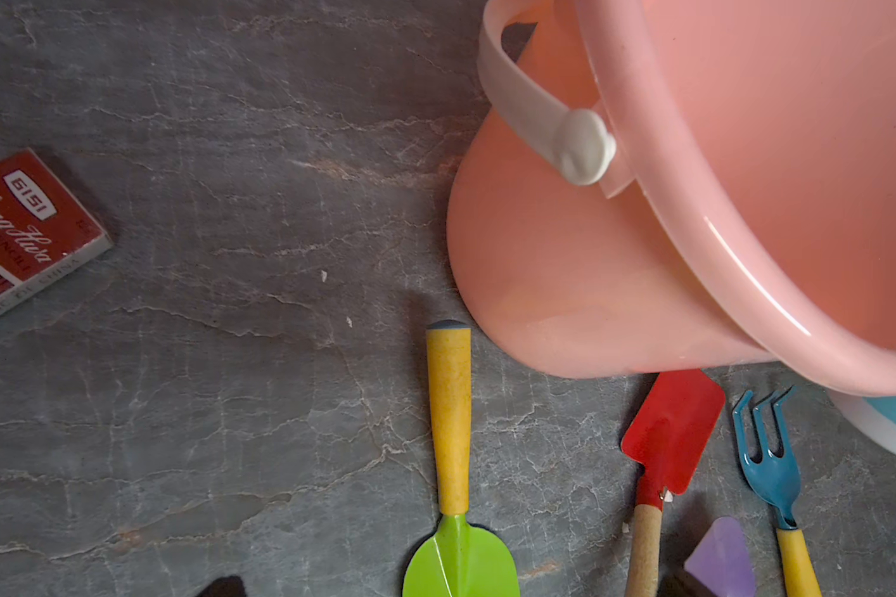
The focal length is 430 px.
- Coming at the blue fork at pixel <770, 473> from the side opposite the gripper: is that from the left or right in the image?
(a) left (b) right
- b
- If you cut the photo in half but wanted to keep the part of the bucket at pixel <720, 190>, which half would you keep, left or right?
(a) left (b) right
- b
